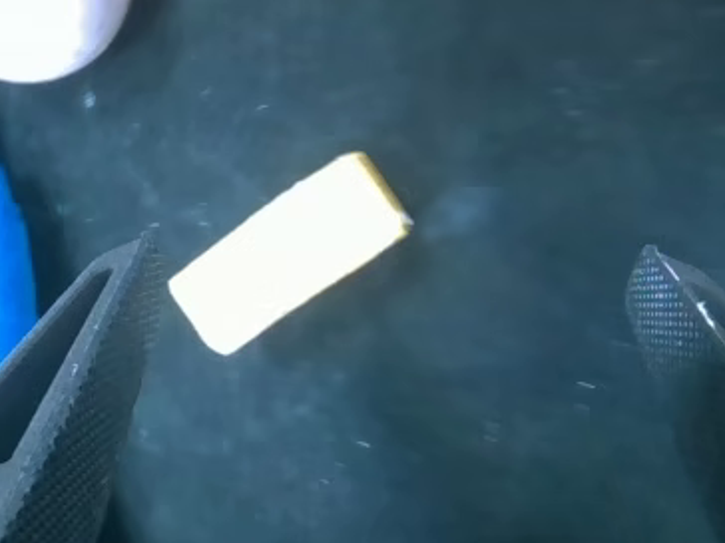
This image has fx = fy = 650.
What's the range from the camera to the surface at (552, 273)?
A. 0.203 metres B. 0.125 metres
A.
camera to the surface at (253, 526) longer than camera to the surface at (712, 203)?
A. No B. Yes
B.
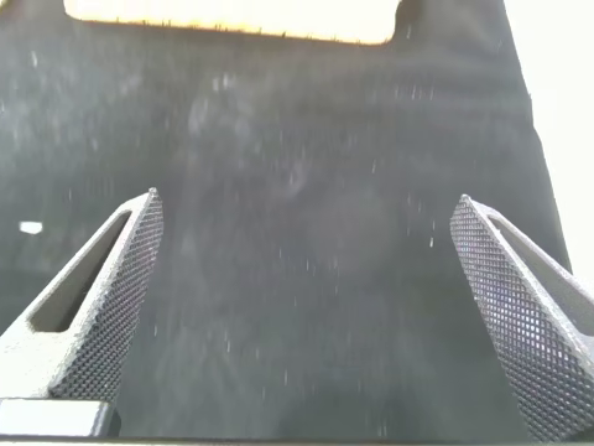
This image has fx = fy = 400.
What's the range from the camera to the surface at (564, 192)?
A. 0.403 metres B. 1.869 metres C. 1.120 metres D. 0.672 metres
A.
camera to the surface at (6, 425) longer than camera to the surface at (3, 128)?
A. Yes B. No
B.
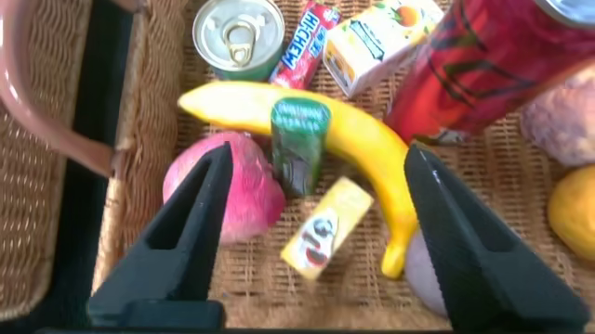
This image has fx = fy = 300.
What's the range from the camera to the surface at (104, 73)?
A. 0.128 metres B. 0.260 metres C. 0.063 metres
B.
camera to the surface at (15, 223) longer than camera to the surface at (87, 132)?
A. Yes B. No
B.
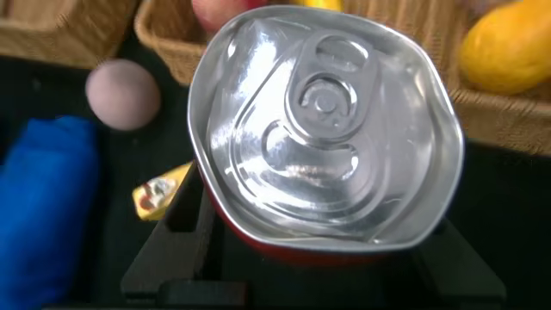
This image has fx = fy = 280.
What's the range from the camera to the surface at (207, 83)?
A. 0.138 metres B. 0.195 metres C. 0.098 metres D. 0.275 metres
C.
